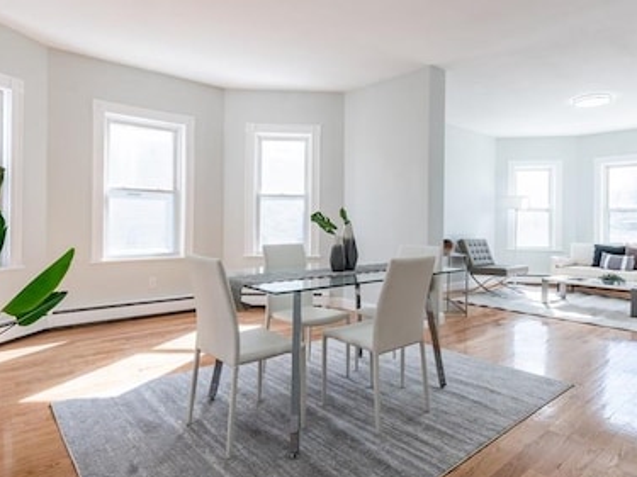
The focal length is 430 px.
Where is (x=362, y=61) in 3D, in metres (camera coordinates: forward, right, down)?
(4.18, 0.44, -1.76)

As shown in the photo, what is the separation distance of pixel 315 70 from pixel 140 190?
227 cm

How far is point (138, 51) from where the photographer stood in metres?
3.91

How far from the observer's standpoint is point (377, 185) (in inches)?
194

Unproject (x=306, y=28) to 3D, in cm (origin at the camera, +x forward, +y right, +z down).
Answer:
(336, -10, -170)

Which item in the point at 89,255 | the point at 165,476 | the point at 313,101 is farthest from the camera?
the point at 313,101

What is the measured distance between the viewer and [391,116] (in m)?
4.73

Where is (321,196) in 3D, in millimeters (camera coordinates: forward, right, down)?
(5306, 37, -542)

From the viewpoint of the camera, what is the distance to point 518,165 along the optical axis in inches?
315

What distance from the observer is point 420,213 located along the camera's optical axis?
14.6 ft

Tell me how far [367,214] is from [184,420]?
3.24m

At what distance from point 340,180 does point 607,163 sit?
5014 millimetres

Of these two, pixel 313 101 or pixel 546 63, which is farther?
pixel 313 101

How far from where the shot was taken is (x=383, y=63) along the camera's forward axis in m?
4.22

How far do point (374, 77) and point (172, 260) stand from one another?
3.03 meters

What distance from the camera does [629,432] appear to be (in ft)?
7.70

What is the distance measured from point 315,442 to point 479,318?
134 inches

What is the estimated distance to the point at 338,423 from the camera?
94.3 inches

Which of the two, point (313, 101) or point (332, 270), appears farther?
point (313, 101)

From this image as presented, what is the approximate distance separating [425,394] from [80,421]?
6.21 ft

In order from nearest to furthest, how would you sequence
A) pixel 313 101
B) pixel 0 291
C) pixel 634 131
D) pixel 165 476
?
pixel 165 476
pixel 0 291
pixel 313 101
pixel 634 131

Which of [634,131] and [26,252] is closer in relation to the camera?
[26,252]

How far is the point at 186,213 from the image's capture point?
15.8ft
